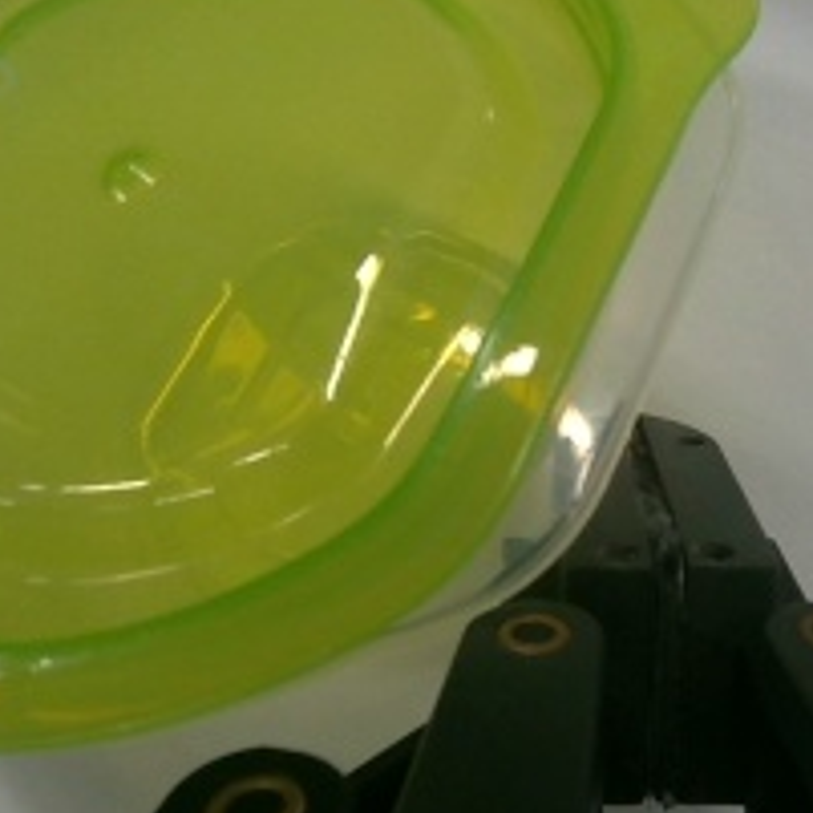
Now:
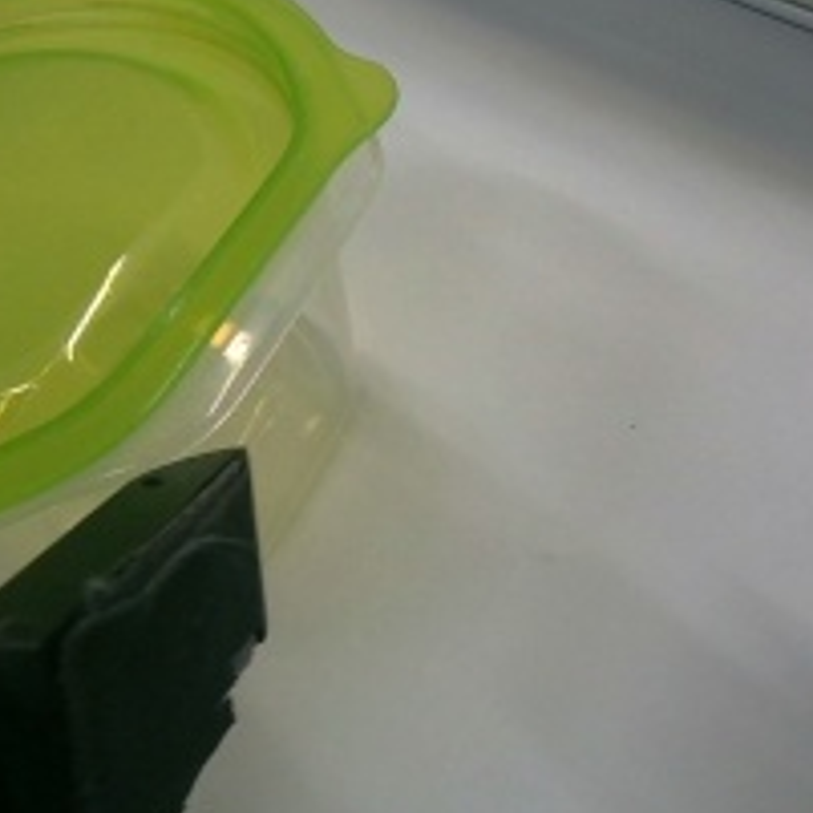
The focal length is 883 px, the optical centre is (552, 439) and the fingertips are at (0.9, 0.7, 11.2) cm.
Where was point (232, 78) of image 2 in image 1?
out of view
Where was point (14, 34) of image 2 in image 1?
out of view
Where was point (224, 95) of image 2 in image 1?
[471, 0]
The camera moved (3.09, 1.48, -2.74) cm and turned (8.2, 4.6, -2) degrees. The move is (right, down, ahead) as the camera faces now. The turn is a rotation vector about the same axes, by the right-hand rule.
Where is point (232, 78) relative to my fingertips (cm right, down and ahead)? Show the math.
Same point in image 1: out of view, so can't triangulate
Depth ≈ 12.7 cm
Right of the camera = (x − centre x) × depth ÷ focal length = (232 − 552) × 12.7 ÷ 883 = -4.6 cm
Down from the camera = (y − centre y) × depth ÷ focal length = (78 − 439) × 12.7 ÷ 883 = -5.2 cm
From the fingertips = (right, down, depth) − fingertips = (-4.6, -5.2, 12.7) − (0.9, 0.7, 11.2) = (-5.5, -5.9, 1.5) cm
Between the fingers? no
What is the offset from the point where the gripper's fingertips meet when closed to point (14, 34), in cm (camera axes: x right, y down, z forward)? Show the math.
Same point in image 1: out of view, so can't triangulate
Depth ≈ 13.8 cm
Right of the camera = (x − centre x) × depth ÷ focal length = (14 − 552) × 13.8 ÷ 883 = -8.4 cm
Down from the camera = (y − centre y) × depth ÷ focal length = (34 − 439) × 13.8 ÷ 883 = -6.3 cm
From the fingertips = (right, down, depth) − fingertips = (-8.4, -6.3, 13.8) − (0.9, 0.7, 11.2) = (-9.3, -7.0, 2.6) cm
Between the fingers? no
